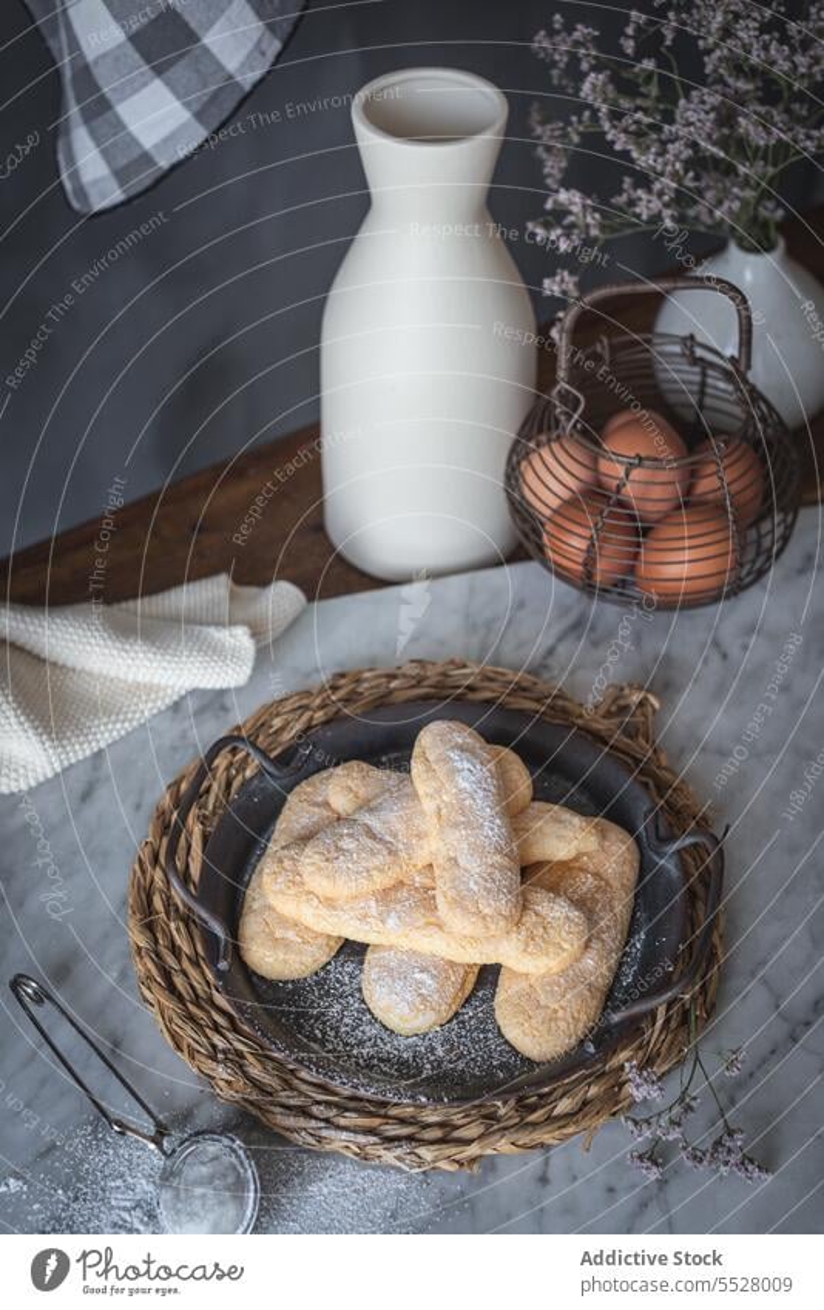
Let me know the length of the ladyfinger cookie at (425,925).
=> 14.6 cm
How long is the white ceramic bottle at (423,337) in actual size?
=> 28.0 cm
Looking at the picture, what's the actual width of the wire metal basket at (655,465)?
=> 15.8 cm
